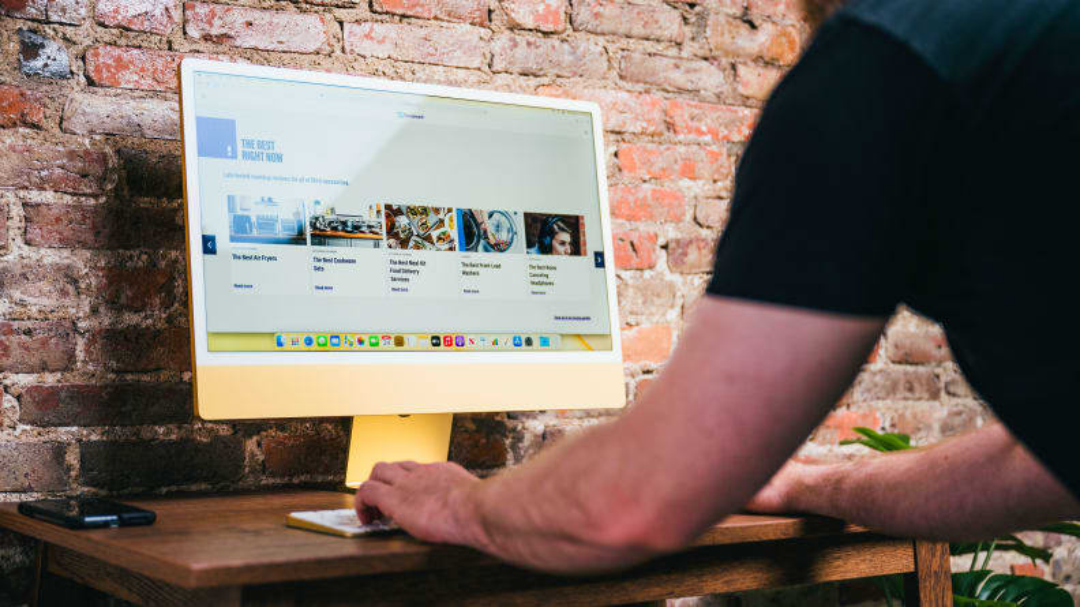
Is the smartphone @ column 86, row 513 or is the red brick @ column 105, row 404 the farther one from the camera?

The red brick is further.

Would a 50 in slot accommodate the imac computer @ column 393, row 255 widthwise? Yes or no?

Yes

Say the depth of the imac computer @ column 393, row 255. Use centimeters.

Its depth is about 172.9 cm.

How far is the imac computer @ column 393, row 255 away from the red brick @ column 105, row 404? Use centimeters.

About 40.0 cm, straight-line.

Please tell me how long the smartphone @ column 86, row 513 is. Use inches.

Best guess, 5.1 in.

